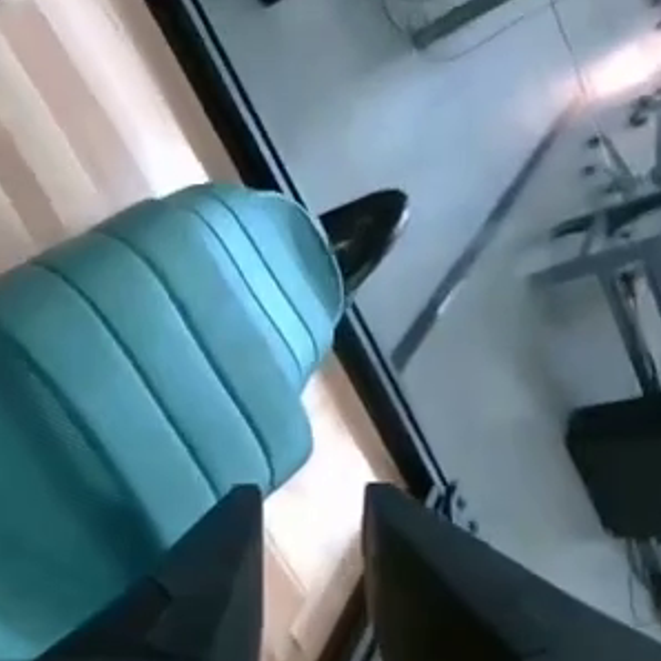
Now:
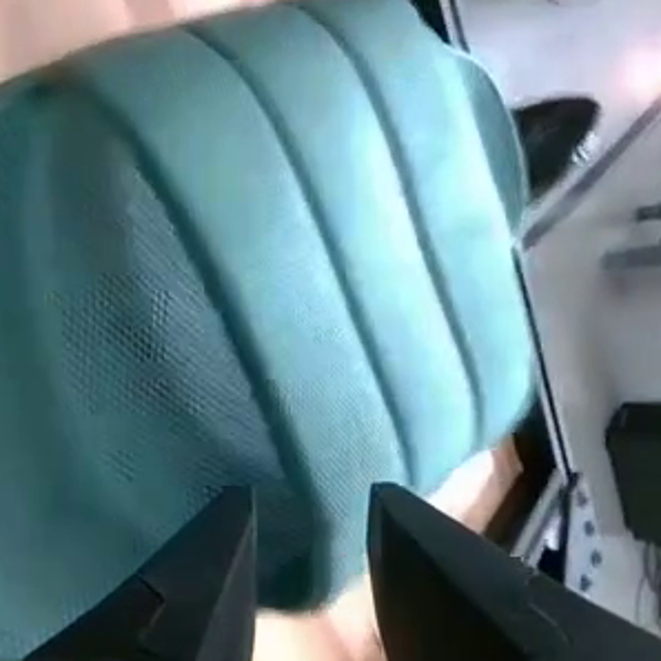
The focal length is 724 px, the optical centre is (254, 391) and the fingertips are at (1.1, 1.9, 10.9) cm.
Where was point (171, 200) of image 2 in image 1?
[42, 373]
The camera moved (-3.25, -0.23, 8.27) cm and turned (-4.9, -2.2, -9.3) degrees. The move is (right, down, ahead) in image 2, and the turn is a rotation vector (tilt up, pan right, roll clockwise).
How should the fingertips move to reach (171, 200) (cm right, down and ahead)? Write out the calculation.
Same point in image 1: (42, 373)
Lens distortion: small
With the camera's turn undone = (42, 373) rotated by (4.9, 2.2, 9.3) degrees = (81, 280)
Disparity in x = 81 − 171 = -90 px
Pixels from centre = 81 − 254 = -173 px
Depth = (focal length × move right − pixels from centre × move ahead) ÷ disparity = (724 × (-3.25) − (-173) × 8.27) ÷ (-90) = (-2353 − (-1430.71)) ÷ (-90) = -922.29 ÷ (-90) = 10.2 cm
Right of the camera = (x − centre x) × depth ÷ focal length = (171 − 254) × 10.2 ÷ 724 = -1.2 cm
Down from the camera = (y − centre y) × depth ÷ focal length = (200 − 391) × 10.2 ÷ 724 = -2.7 cm
Offset = (right, down, depth) − fingertips = (-1.2, -2.7, 10.2) − (1.1, 1.9, 10.9) = (-2.3, -4.6, -0.7) cm
Between the fingers? no
